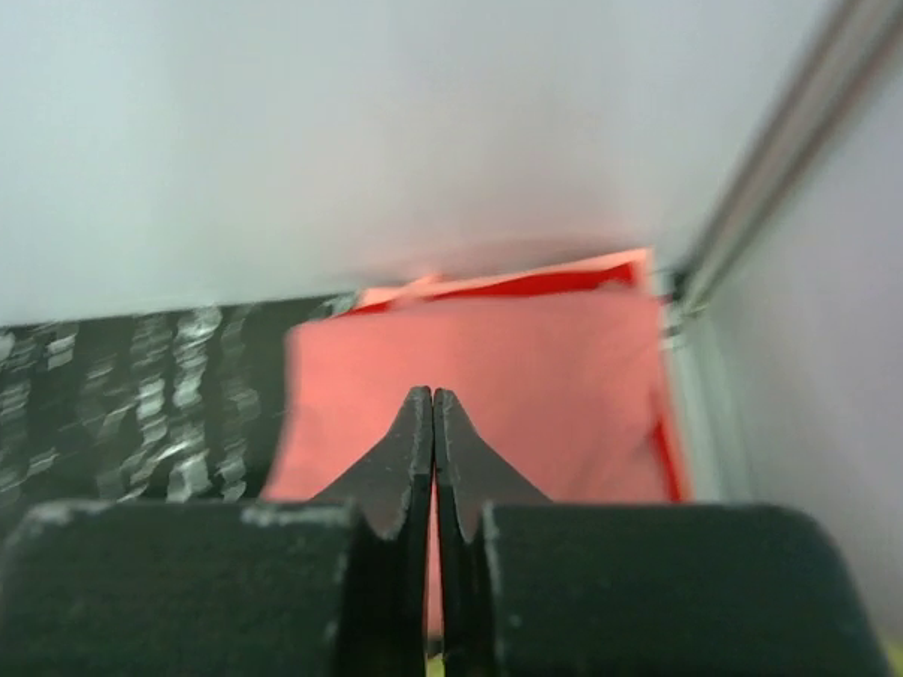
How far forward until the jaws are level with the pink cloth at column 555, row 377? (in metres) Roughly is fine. 0.14
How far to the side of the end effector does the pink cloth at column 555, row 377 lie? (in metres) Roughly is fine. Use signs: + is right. 0.08
